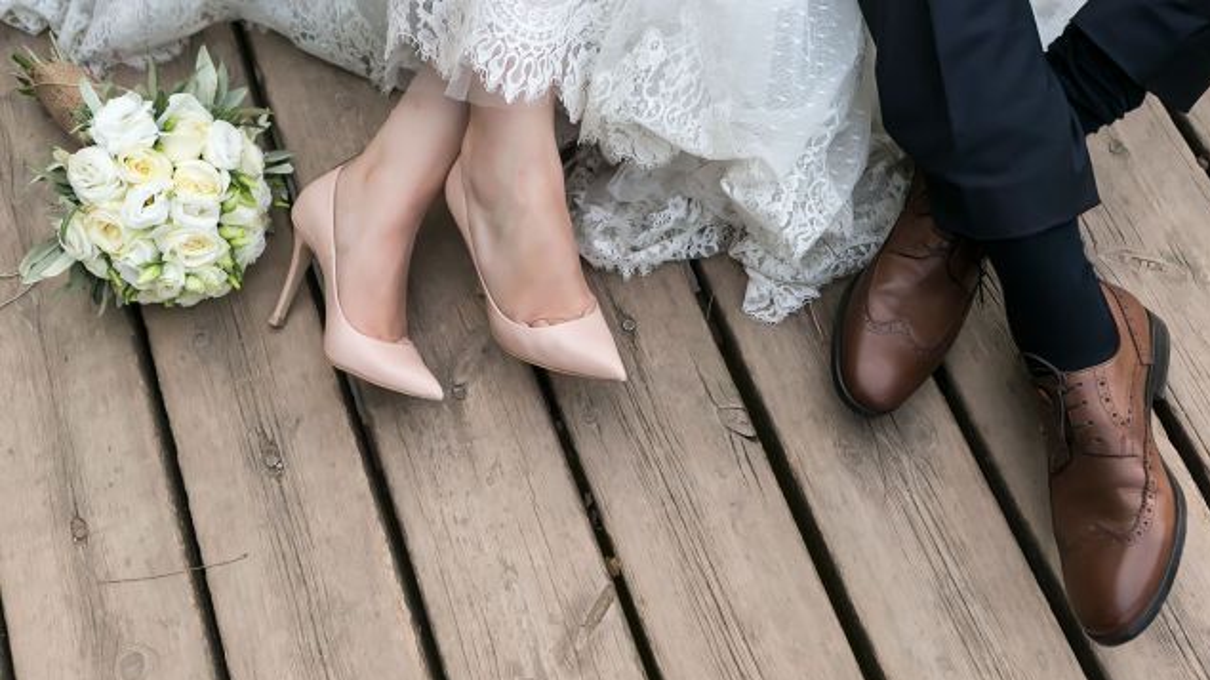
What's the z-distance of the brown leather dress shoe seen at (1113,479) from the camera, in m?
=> ~1.493m.
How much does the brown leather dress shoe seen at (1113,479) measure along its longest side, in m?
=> ~0.276m.
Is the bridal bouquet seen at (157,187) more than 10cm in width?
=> Yes.
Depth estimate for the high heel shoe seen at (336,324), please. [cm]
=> ~150.9cm.
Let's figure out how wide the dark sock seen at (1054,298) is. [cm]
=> ~7.6cm.
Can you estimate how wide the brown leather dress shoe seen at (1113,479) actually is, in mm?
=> ~94mm.
